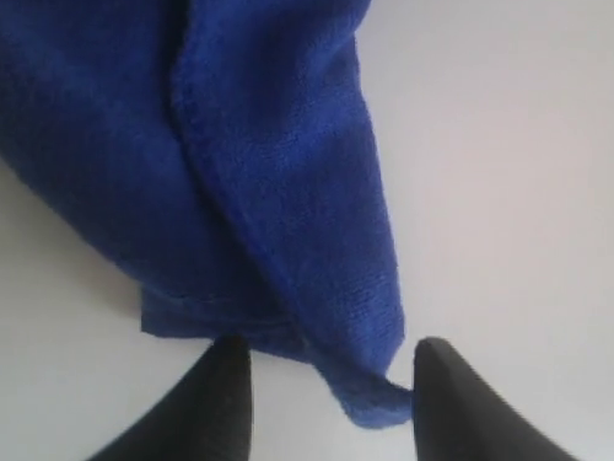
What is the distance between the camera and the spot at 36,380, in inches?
5.5 inches

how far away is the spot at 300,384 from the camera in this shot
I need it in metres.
0.166 metres

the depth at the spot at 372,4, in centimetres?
18.6 centimetres

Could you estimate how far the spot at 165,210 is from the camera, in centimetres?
13.8 centimetres

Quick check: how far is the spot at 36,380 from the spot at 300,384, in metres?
0.065 metres

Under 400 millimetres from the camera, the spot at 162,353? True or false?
true

